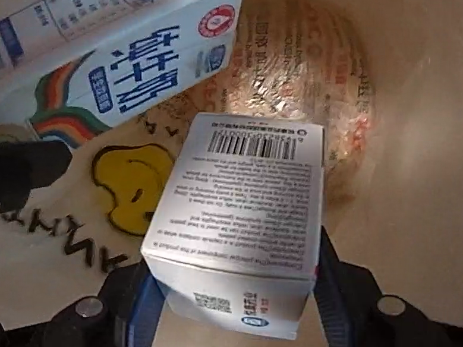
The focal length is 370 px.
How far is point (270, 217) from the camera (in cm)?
8.9
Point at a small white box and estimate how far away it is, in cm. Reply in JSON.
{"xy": [234, 236], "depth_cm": 8.7}
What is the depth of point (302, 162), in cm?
10.0
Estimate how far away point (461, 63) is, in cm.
11.0
